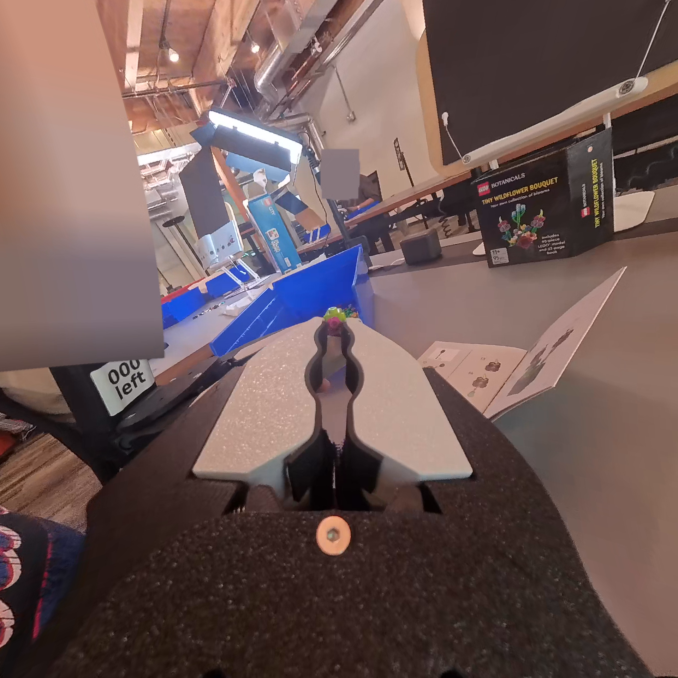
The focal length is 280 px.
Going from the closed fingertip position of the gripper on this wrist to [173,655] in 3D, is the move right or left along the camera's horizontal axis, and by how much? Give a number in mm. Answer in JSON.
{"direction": "left", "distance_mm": 20}

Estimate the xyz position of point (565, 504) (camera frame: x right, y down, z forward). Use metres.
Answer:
(0.124, 0.090, 0.156)

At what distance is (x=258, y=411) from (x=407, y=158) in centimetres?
562.3

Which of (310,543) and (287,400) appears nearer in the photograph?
(310,543)

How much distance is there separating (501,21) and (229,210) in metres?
1.061

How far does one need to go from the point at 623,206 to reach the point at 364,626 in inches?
25.16

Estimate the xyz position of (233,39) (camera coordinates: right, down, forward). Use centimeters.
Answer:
(-128.6, -365.5, 347.0)

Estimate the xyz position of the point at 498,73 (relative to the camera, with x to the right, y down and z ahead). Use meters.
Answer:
(0.235, -0.391, 0.419)

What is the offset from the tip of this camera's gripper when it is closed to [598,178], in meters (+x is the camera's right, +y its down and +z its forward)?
(0.315, -0.186, 0.198)

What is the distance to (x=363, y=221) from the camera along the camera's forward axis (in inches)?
87.74

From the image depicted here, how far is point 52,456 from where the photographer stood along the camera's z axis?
2856 mm

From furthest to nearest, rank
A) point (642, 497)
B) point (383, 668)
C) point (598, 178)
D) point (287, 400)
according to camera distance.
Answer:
1. point (598, 178)
2. point (642, 497)
3. point (287, 400)
4. point (383, 668)

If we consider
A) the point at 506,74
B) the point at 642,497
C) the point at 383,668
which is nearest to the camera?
the point at 383,668

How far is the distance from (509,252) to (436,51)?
0.359 m

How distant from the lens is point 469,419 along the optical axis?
0.078 metres

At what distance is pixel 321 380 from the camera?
0.355ft

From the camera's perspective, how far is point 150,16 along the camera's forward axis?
311.8cm

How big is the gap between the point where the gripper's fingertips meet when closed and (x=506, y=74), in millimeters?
521

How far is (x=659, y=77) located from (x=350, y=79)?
5.891 meters

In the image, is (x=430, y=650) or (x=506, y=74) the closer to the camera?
(x=430, y=650)

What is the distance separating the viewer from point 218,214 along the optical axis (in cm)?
123.7

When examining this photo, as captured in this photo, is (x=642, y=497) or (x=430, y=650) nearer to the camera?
(x=430, y=650)

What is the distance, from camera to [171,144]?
167.08 inches

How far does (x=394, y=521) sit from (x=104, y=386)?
0.601 ft

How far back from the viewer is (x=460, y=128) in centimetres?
47.8

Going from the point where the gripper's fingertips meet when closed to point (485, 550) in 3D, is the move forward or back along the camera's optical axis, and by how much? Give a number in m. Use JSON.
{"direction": "back", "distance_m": 0.096}

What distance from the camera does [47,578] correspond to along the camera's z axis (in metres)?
0.174
